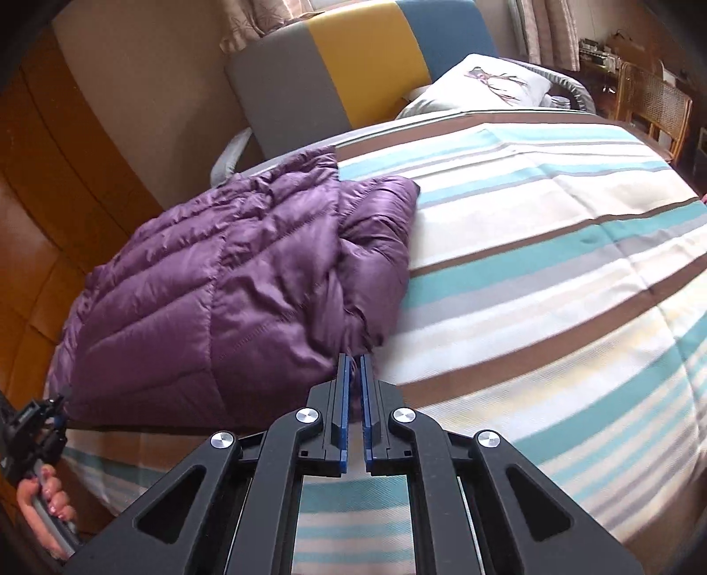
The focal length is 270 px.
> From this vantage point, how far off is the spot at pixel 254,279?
Depth: 14.9 centimetres.
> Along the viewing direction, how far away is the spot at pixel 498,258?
17.5 centimetres or so.
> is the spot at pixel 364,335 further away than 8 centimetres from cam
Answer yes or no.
yes
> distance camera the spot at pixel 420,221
22.0 centimetres.
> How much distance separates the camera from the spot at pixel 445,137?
It's about 30.0 centimetres away.
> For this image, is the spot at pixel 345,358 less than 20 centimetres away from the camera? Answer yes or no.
yes
